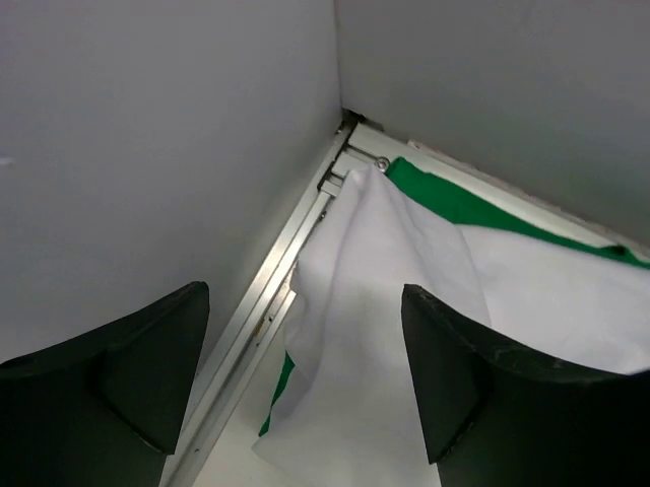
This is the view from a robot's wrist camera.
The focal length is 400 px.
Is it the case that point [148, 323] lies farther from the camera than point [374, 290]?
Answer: no
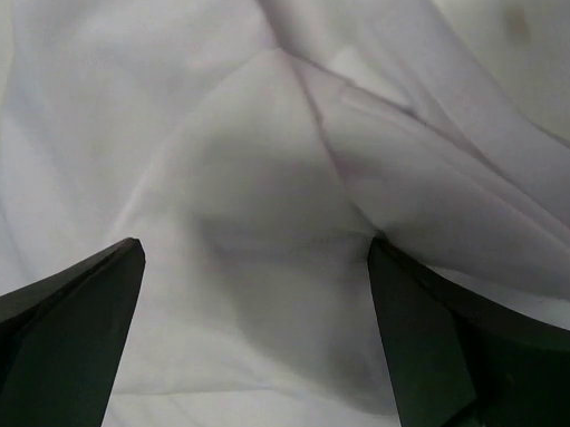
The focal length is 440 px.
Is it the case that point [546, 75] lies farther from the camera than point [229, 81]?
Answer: no
